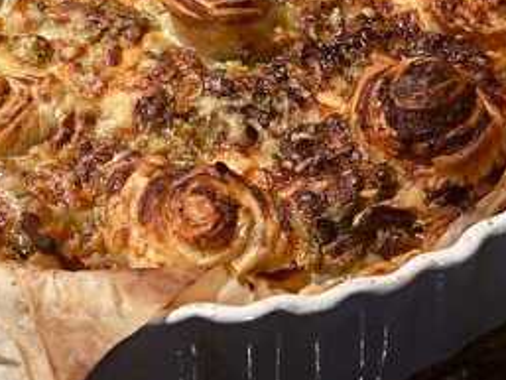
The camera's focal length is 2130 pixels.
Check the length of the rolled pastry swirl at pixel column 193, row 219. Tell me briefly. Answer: 60 mm.
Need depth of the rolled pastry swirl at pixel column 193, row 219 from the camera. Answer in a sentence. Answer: It's 734 mm away.
